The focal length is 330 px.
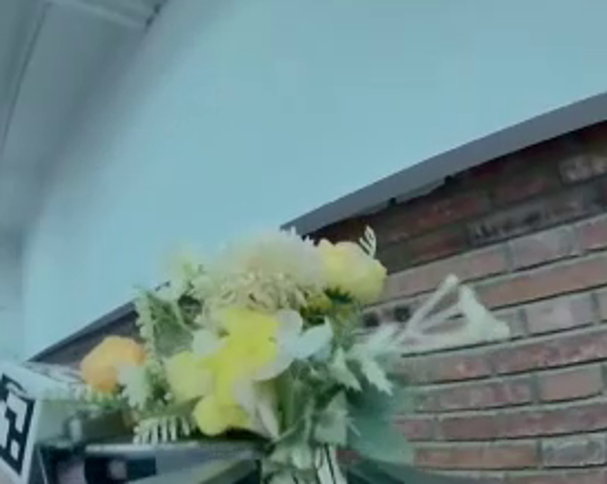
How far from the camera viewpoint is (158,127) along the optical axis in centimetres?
117.9

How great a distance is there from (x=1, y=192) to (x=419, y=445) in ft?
13.672

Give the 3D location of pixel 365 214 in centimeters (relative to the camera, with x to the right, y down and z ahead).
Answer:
(13.8, -6.3, 74.4)

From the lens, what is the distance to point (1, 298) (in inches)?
125.70

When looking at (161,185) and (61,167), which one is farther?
(61,167)

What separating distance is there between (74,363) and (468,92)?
8.907ft

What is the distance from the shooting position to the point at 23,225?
3504mm

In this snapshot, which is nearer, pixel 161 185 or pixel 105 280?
pixel 161 185

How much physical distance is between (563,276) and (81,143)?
2.457 metres

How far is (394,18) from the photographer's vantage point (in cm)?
61.2

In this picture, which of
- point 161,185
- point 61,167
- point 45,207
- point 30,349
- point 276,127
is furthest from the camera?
point 30,349

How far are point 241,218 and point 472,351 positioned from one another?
0.578 m

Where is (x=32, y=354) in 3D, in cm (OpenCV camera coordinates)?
(-282.6, 105.6, 275.7)

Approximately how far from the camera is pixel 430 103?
1.783ft

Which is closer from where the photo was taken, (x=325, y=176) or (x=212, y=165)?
(x=325, y=176)

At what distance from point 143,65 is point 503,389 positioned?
1.774 m

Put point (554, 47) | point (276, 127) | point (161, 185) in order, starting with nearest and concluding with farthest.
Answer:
1. point (554, 47)
2. point (276, 127)
3. point (161, 185)

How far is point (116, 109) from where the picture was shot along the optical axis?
153.8 cm

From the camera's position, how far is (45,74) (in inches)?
73.55

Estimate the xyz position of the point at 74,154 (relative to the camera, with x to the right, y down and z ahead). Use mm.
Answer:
(-1523, -640, 2012)

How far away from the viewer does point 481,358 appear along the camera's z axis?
538mm

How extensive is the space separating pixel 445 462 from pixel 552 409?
0.744ft

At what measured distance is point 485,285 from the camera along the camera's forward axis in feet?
1.838
